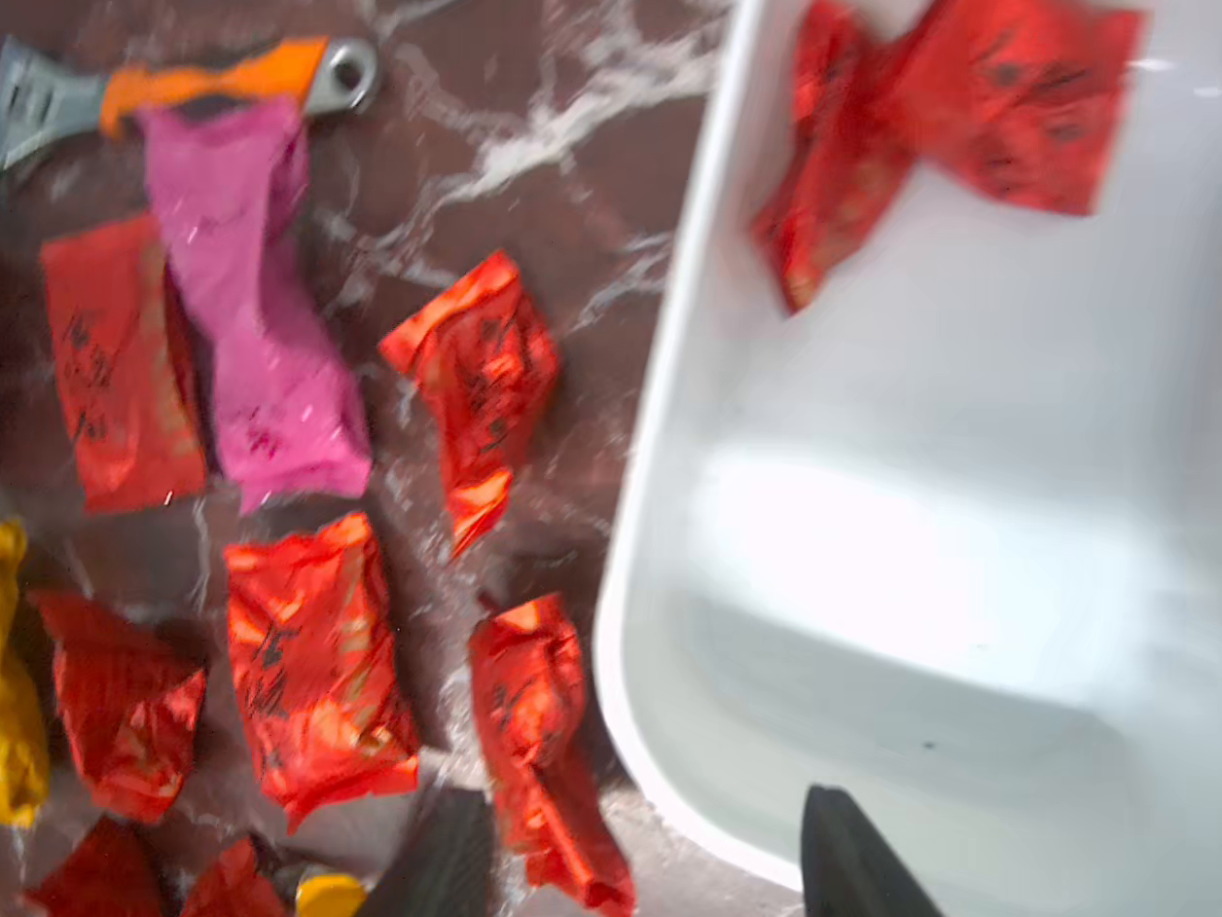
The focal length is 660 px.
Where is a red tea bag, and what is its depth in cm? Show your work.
Position in the image: (523, 648)
Endpoints: (493, 781), (584, 760)
Span in the image = sqrt((584 - 493)**2 + (781 - 760)**2) = 93 px
Real span ~ 2.9 cm
Distance = focal length * real span / span in the image = 660 * 2.9 / 93 = 20.6 cm
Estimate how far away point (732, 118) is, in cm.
16.2
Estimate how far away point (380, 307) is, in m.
0.252
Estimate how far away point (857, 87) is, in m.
0.184
